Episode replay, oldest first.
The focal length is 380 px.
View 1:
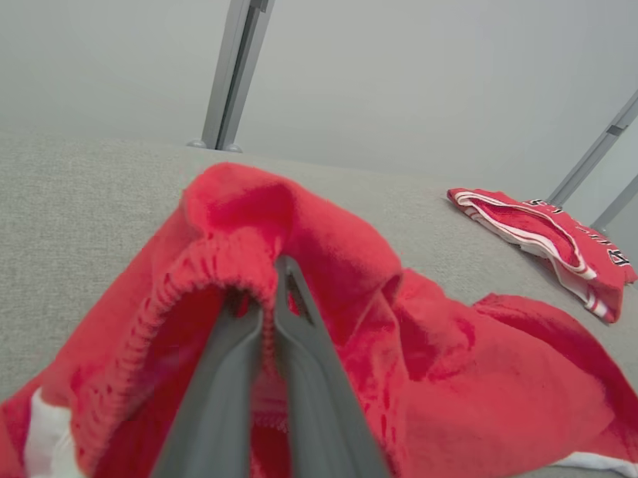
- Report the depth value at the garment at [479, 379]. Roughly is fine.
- Measured from the camera, the garment at [479, 379] is 21 cm away.
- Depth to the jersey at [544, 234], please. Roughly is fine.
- From the viewpoint of this photo, the jersey at [544, 234] is 44 cm away.
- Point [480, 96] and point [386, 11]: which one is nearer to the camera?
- Between point [480, 96] and point [386, 11], the one that comes first in depth is point [386, 11].
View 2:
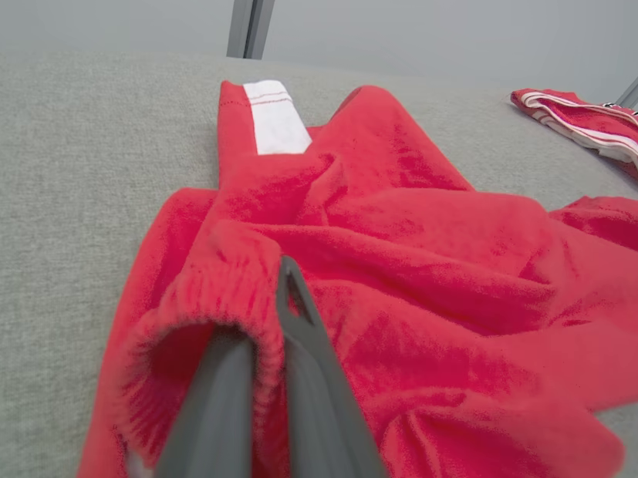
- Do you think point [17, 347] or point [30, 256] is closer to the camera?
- When point [17, 347] and point [30, 256] are compared by distance to the camera, the closer is point [17, 347].
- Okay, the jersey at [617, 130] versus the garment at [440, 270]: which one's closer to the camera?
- Between the jersey at [617, 130] and the garment at [440, 270], the lens is nearest to the garment.
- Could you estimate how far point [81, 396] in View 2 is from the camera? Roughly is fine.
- The distance between the lens and point [81, 396] in View 2 is 11 cm.
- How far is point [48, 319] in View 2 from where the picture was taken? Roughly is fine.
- The distance from the camera to point [48, 319] in View 2 is 12 cm.
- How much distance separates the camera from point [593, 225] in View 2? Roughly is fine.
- Relative to the camera, point [593, 225] in View 2 sits at a depth of 24 cm.
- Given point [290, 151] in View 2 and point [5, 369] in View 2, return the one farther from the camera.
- Ranking point [290, 151] in View 2 and point [5, 369] in View 2 by depth, the farther comes out as point [290, 151] in View 2.
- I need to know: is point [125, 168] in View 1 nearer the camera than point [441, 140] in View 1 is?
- yep
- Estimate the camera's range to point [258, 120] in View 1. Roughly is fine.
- From the lens, point [258, 120] in View 1 is about 70 cm away.
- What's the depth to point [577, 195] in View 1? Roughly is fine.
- The range from the camera to point [577, 195] in View 1 is 116 cm.
